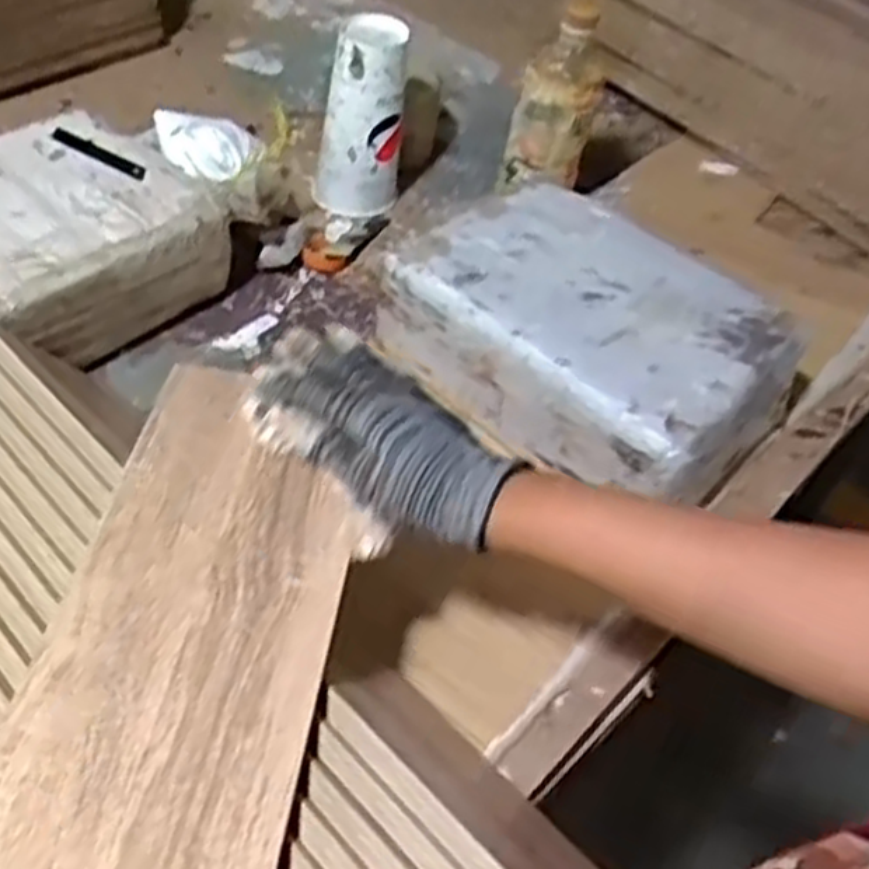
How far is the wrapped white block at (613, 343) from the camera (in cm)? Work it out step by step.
Edges: (408, 240), (757, 442)
Actual span ≈ 31.1 cm
Span in pixels = sqrt((757 - 408)^2 + (442 - 240)^2) = 403 px
Focal length ≈ 1030 px
Distance = focal length * actual span / span in pixels = 1030 * 31.1 / 403 = 79.5 cm
